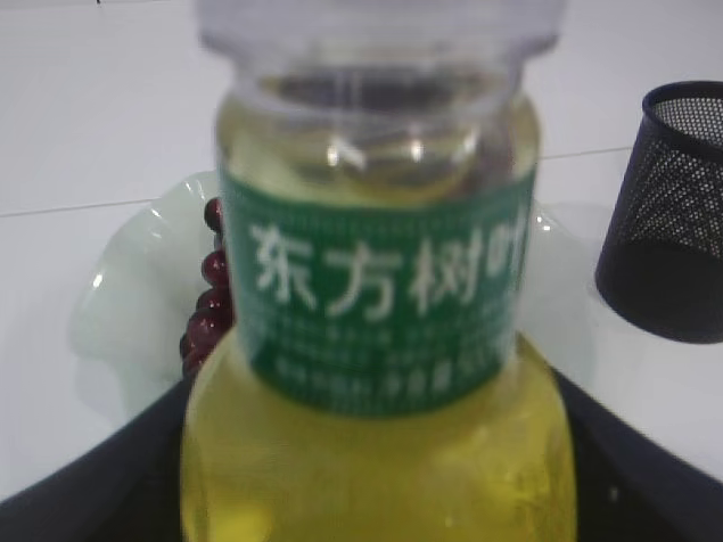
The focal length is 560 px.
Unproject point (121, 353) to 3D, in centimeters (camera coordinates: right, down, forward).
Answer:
(-9.3, 3.2, 21.9)

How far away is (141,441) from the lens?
8.7 centimetres

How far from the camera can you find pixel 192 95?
1.799 ft

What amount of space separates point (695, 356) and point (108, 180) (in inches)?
15.47

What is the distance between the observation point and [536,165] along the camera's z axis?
425mm

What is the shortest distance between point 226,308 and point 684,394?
0.694ft

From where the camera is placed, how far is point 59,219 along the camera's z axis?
14.83 inches

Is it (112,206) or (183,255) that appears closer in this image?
(183,255)

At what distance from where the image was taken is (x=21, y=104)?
532mm

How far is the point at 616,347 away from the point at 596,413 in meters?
0.208

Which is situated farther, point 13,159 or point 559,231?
point 13,159

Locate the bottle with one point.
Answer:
(378, 295)

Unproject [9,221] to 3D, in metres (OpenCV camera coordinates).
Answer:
(-0.233, -0.033, 0.375)

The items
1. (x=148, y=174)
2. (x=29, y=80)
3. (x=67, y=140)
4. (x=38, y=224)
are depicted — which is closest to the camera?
(x=38, y=224)

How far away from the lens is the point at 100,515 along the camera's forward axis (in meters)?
0.068

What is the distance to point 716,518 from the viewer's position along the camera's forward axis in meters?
0.066

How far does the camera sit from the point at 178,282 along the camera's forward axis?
27.3 centimetres
